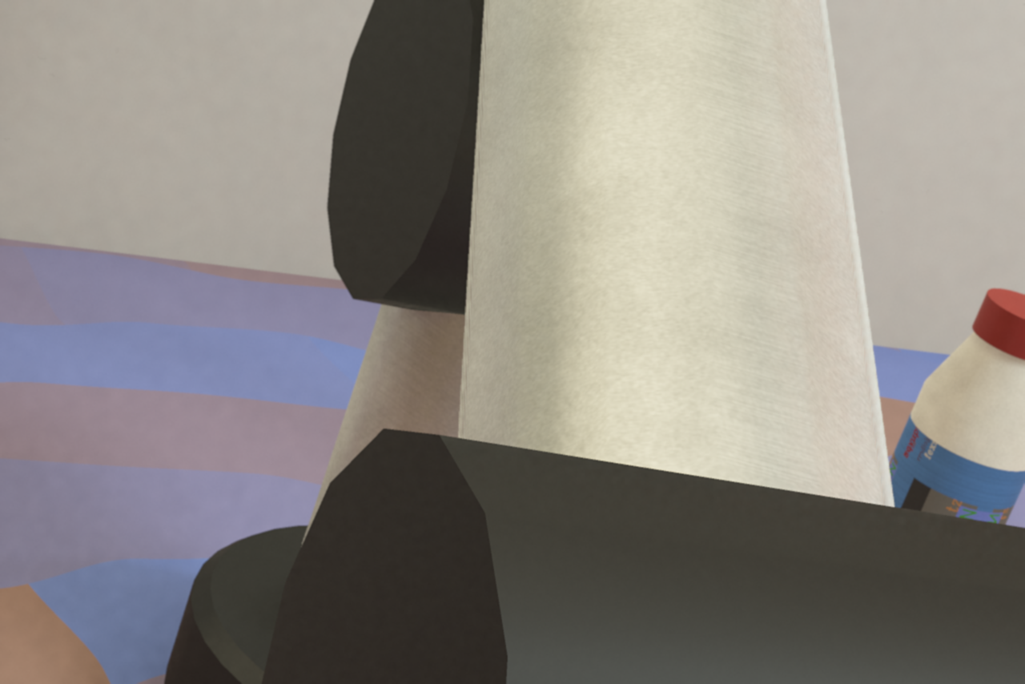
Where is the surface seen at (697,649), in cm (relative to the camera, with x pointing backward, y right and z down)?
(-25.5, 2.1, 3.6)

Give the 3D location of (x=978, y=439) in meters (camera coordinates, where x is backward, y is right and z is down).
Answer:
(-0.722, 0.153, 0.032)

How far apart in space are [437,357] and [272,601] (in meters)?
0.092

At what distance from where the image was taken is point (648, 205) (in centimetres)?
33.5

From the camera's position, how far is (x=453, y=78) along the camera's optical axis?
481 mm

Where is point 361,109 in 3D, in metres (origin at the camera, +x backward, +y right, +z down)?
(-0.534, -0.037, -0.057)

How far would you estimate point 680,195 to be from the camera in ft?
1.102

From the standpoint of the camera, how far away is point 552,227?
340mm

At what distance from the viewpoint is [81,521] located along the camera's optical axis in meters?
0.646

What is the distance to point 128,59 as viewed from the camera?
0.809 metres

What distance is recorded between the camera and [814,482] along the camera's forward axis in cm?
29.8

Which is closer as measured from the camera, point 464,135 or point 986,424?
point 464,135

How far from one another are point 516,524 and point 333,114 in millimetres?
617

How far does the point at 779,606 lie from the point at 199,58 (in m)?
0.593

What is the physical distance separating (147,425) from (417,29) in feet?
0.829

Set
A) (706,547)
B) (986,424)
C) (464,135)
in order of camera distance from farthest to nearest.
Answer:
1. (986,424)
2. (464,135)
3. (706,547)

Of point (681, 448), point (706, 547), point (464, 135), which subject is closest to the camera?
point (706, 547)

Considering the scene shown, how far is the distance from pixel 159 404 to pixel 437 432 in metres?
0.235

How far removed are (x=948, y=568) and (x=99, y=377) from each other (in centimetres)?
49.5

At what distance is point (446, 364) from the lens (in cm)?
51.8

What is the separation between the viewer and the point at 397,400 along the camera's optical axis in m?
0.529
